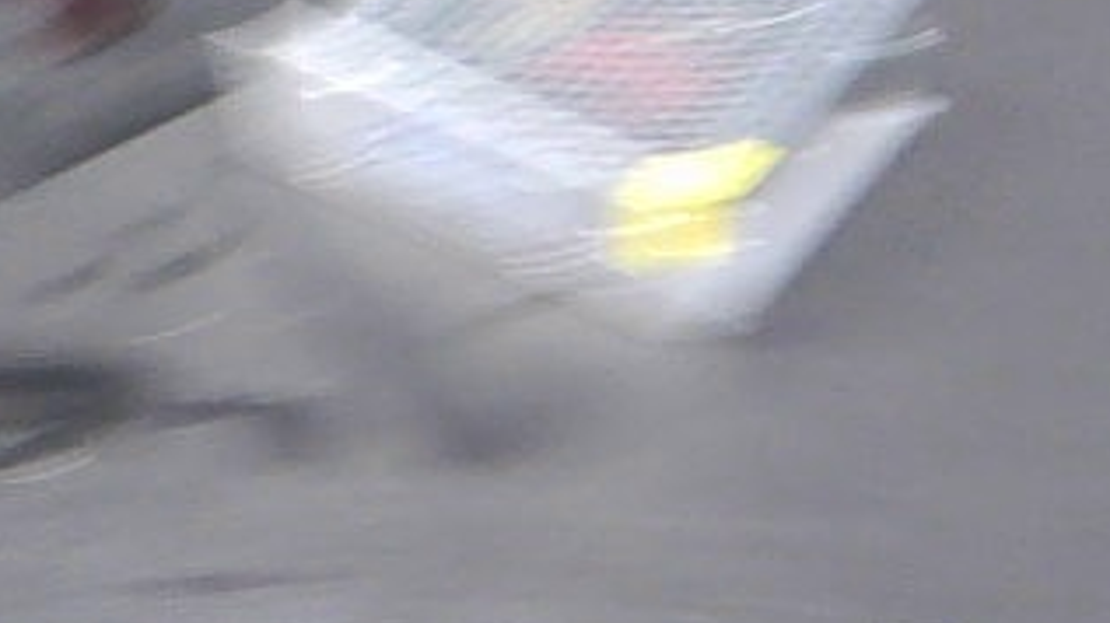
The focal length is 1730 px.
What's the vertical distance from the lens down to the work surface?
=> 11.0 inches
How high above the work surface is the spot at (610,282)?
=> 0.6 inches
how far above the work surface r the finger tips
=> 6.8 inches
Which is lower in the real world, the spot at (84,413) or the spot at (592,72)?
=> the spot at (84,413)
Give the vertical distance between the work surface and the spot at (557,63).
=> 1.5 inches
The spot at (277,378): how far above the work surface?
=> 0.0 inches
